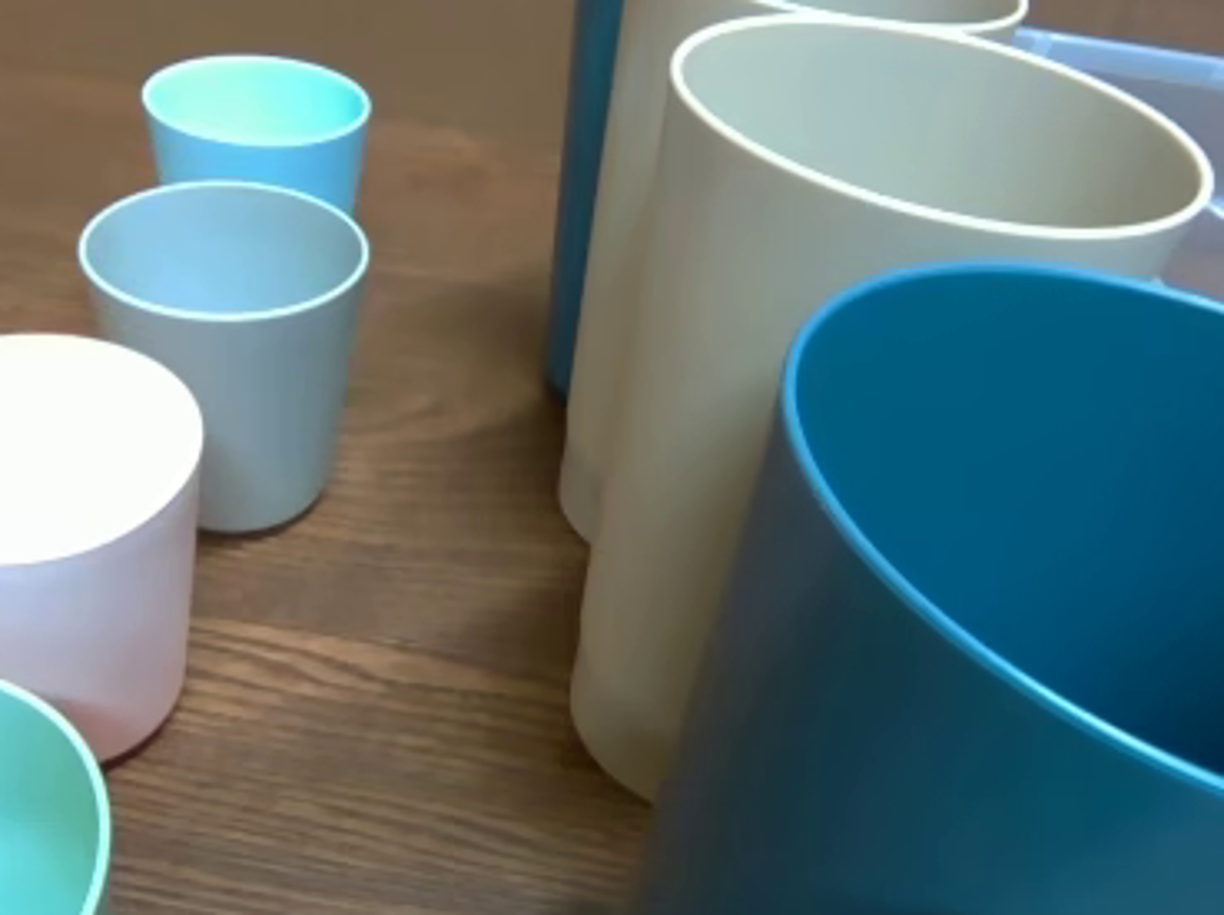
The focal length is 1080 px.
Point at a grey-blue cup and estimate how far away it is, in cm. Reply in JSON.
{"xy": [223, 263], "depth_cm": 32.7}
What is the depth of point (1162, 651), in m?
0.158
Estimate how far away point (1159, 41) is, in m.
0.514
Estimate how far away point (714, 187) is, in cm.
17.0
